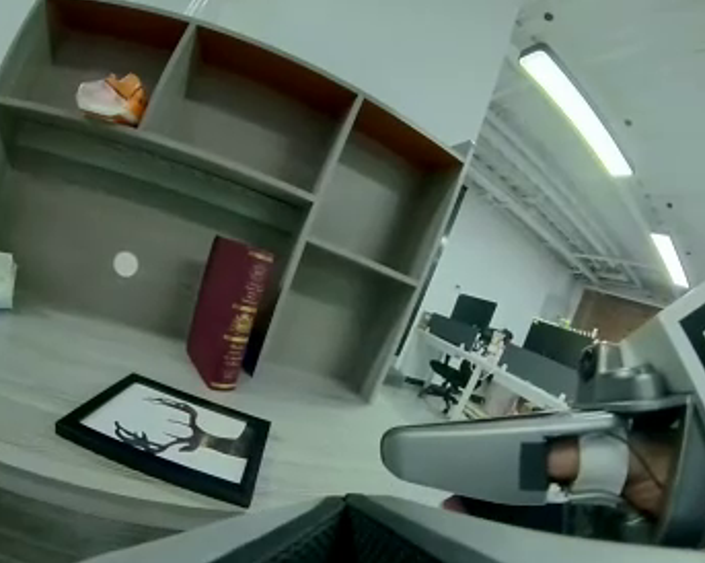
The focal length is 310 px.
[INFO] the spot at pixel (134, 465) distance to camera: 21.0 cm
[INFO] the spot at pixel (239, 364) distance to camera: 44.8 cm
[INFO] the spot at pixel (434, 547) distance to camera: 5.8 cm
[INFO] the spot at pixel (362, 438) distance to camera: 45.8 cm
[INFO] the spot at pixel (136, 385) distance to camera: 32.9 cm
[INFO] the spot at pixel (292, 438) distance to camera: 38.2 cm
